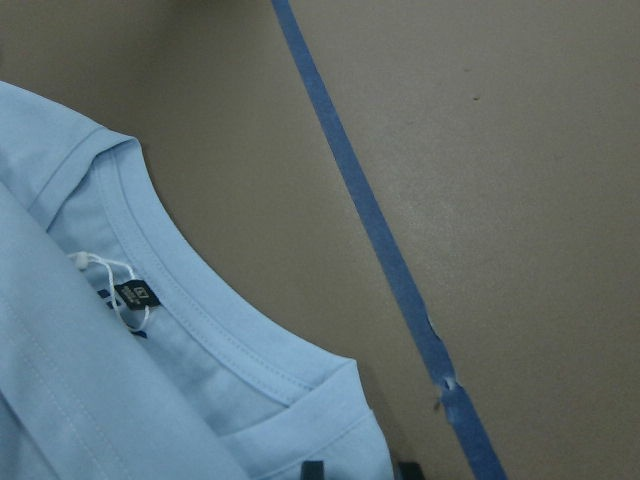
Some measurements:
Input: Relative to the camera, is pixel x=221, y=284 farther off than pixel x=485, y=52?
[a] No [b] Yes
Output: [a] No
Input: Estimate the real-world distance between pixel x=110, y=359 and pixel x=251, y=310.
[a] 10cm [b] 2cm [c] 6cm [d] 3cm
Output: [c] 6cm
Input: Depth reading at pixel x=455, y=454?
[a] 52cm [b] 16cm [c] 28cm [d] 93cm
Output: [b] 16cm
